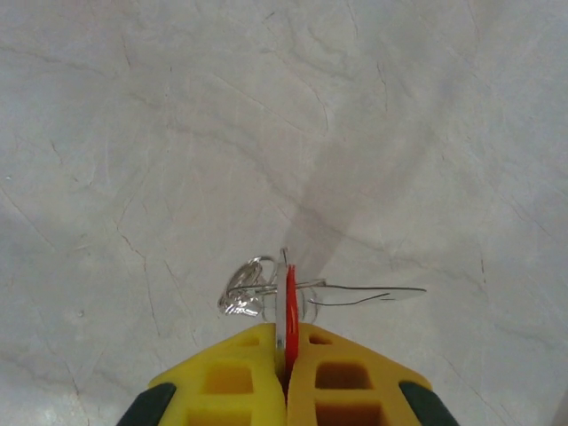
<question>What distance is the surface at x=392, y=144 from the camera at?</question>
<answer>Around 29.1 cm</answer>
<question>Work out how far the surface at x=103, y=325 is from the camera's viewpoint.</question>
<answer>Around 25.8 cm</answer>
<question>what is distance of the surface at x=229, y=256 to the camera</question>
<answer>Around 27.0 cm</answer>
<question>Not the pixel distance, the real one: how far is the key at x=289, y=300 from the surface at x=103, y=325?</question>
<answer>Around 23.5 cm</answer>
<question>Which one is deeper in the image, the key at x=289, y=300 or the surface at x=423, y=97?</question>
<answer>The surface at x=423, y=97</answer>
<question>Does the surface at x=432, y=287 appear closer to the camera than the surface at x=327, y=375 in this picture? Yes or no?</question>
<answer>No</answer>
